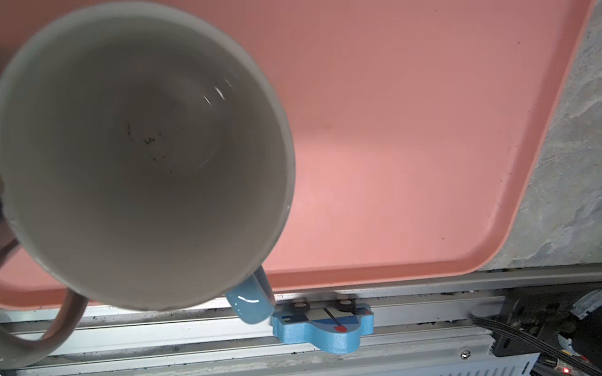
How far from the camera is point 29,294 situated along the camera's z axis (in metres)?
0.175

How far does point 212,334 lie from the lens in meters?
0.224

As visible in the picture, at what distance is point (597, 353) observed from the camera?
28.9 cm

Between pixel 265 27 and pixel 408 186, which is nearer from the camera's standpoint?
pixel 265 27

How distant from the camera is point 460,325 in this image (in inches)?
11.92

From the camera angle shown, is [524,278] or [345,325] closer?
[345,325]

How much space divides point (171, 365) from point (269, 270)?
0.105 metres

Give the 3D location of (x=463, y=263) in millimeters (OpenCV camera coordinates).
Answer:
(132, 59, 269)

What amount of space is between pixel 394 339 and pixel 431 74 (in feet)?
0.682

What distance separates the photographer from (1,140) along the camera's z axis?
0.073 meters

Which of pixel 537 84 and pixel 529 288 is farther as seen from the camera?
pixel 529 288

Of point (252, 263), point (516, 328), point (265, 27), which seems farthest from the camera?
point (516, 328)

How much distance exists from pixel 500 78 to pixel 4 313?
1.166ft

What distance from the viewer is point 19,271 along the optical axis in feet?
0.559

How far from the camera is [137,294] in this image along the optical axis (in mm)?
95

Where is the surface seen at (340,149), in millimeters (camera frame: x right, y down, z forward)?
(24, -22, 209)

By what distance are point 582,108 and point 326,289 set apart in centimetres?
22.4

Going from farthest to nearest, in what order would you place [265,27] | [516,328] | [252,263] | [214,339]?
1. [516,328]
2. [214,339]
3. [265,27]
4. [252,263]

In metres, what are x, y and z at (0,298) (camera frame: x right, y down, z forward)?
(-0.186, 0.064, 0.166)

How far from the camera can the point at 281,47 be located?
179 millimetres

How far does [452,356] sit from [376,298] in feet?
0.372

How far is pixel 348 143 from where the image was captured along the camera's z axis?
0.209 metres

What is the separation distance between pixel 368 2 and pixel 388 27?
0.018 meters
